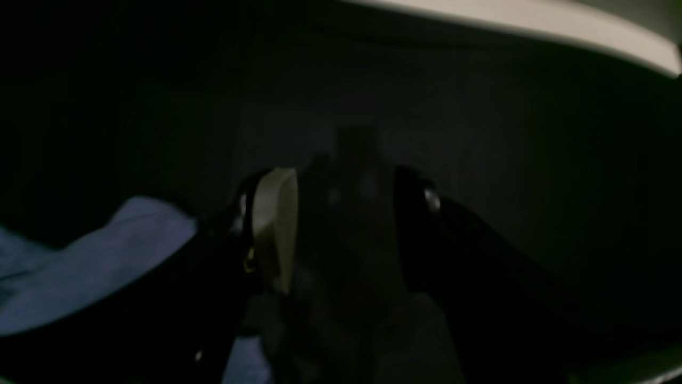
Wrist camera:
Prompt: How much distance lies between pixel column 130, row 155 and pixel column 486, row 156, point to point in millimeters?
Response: 304mm.

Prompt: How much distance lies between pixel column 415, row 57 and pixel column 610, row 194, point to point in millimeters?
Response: 228mm.

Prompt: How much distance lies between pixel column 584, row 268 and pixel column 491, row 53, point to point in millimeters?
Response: 222mm.

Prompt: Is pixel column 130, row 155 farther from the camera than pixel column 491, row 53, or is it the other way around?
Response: Pixel column 491, row 53.

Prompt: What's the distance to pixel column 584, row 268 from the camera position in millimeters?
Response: 257mm.

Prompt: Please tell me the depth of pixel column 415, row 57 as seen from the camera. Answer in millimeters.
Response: 283mm.

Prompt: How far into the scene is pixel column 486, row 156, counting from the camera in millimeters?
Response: 269mm.

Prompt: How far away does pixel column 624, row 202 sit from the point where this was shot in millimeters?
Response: 277mm.

